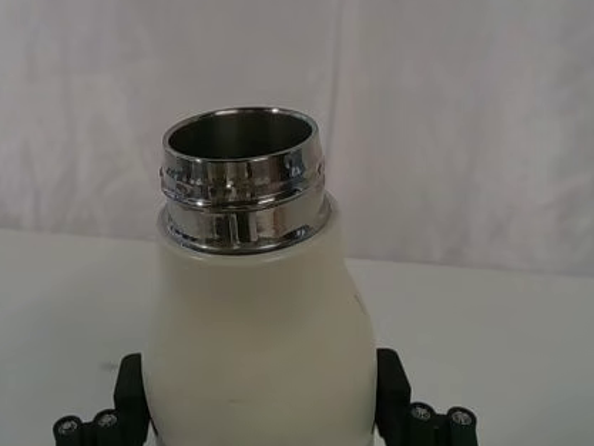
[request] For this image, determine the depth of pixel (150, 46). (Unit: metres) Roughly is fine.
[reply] About 0.50m from the camera.
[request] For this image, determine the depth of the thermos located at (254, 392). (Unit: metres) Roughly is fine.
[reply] About 0.14m from the camera.
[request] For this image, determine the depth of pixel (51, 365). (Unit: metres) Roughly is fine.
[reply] About 0.39m from the camera.
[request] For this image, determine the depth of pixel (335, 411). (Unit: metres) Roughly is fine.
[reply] About 0.15m from the camera.
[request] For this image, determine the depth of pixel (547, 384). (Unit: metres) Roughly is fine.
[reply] About 0.36m from the camera.
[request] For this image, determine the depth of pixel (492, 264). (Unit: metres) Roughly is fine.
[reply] About 0.55m from the camera.
